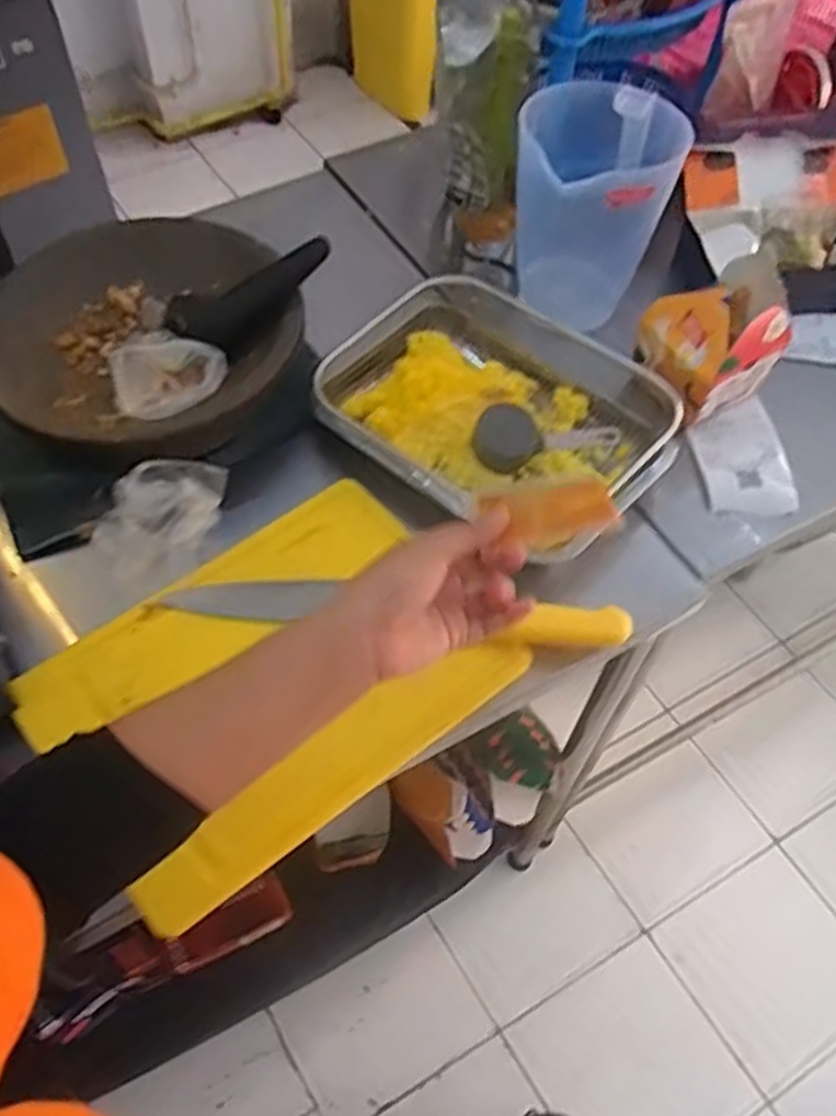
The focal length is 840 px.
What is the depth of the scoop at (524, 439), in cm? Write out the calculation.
Edge pixels: (480, 414), (612, 447)
Physical size ~ 12.1 cm
Apparent size = sqrt((612 - 480)**2 + (447 - 414)**2) = 136 px
Distance = focal length * physical size / apparent size = 840 * 12.1 / 136 = 74.7 cm
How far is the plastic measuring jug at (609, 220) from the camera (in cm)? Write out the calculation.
Edge pixels: (592, 80), (592, 334)
Physical size ~ 25.0 cm
Apparent size = 334 - 80 = 254 px
Distance = focal length * physical size / apparent size = 840 * 25.0 / 254 = 82.7 cm
